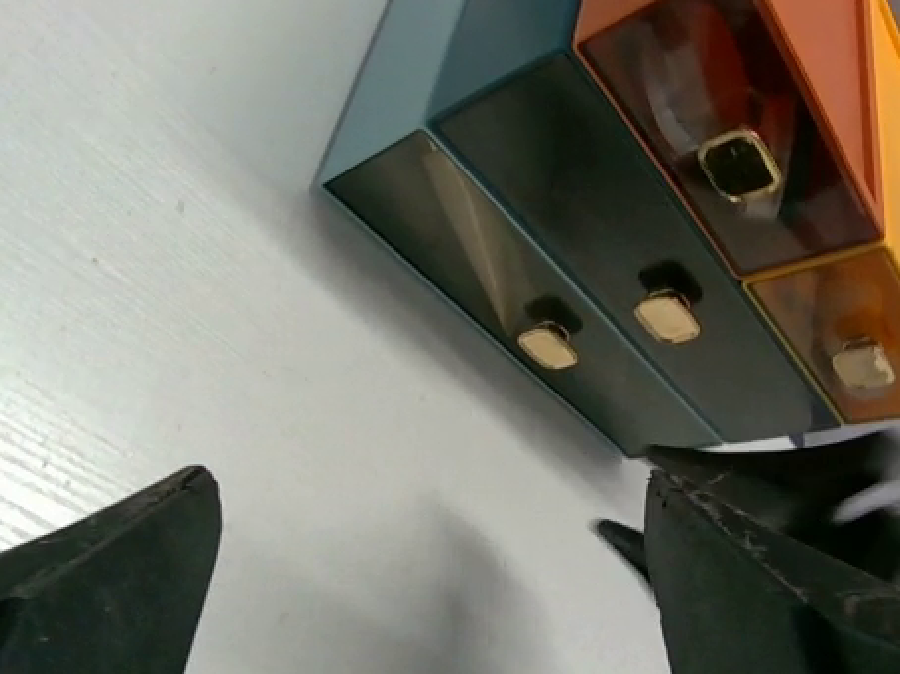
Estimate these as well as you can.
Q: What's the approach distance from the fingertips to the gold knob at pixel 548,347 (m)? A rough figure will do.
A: The fingertips would draw level with the gold knob at pixel 548,347 after a forward move of 0.24 metres.
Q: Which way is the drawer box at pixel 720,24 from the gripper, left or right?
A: For alignment with the drawer box at pixel 720,24, the direction of travel is right.
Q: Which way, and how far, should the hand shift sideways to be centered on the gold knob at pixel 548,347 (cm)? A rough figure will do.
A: To line the gripper up with the gold knob at pixel 548,347, it needs to move 6 centimetres right.
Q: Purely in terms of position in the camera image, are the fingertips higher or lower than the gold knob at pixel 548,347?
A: In the camera image, the fingertips appear lower than the gold knob at pixel 548,347.
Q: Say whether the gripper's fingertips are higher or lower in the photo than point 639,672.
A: In the photo, the gripper's fingertips appear higher than point 639,672.
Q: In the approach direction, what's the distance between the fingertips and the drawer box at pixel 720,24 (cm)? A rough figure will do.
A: Ignoring sideways offset, the drawer box at pixel 720,24 is ahead of the fingertips along the gripper's pointing direction by 21 centimetres.
